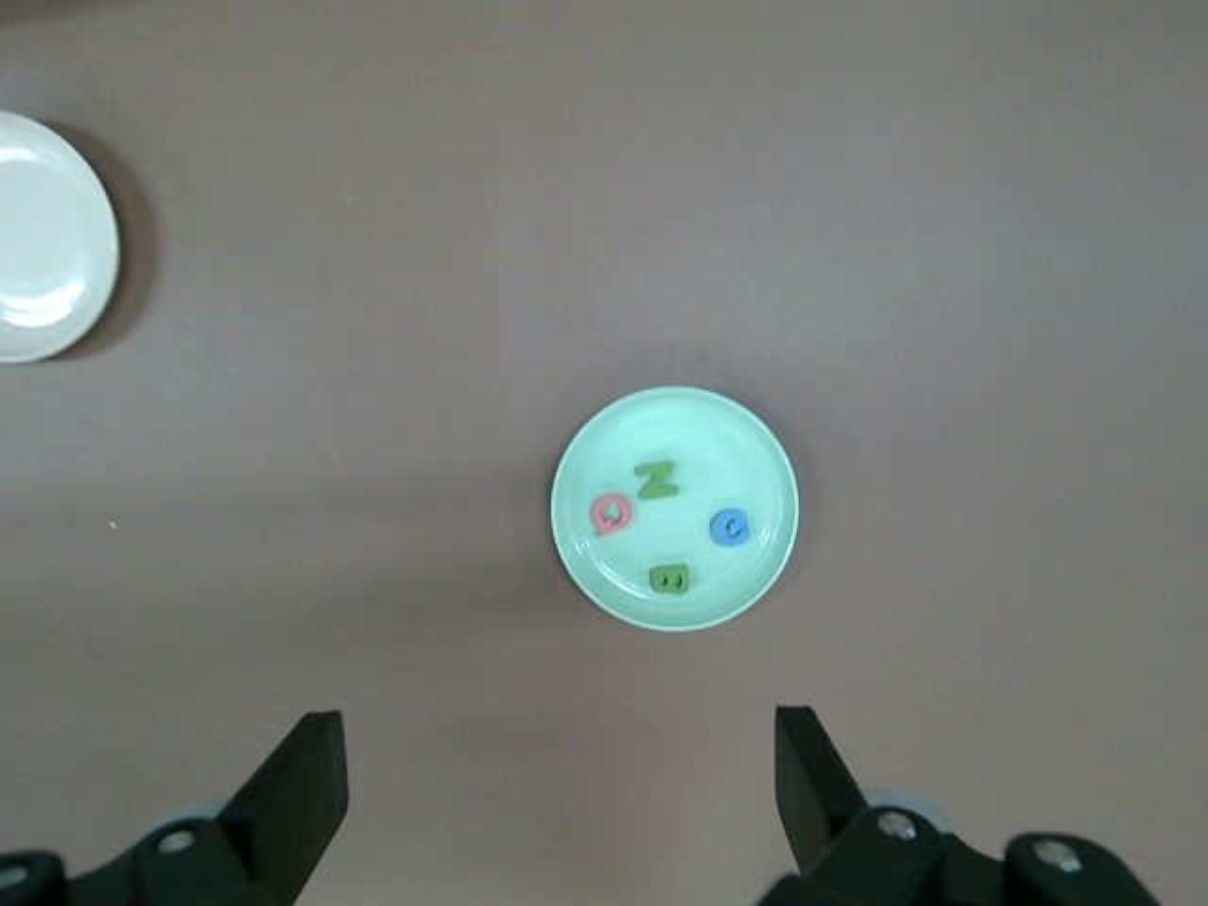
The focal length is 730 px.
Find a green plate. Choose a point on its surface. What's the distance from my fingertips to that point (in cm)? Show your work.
Where the fingertips would meet: at (560, 721), depth ≈ 16.4 cm
Green plate: at (672, 508), depth ≈ 60.9 cm
Ahead = object depth - fingertip depth = 60.9 - 16.4 = 44.5 cm
Right of the fingertips ≈ 6.4 cm
Down from the fingertips ≈ -1.6 cm
Straight-line distance = sqrt(ahead^2 + right^2 + down^2) = sqrt(44.5^2 + 6.4^2 + (-1.6)^2) = 45.0 cm
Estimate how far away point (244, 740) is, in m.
0.66
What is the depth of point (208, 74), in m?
0.59
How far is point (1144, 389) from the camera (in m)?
0.58
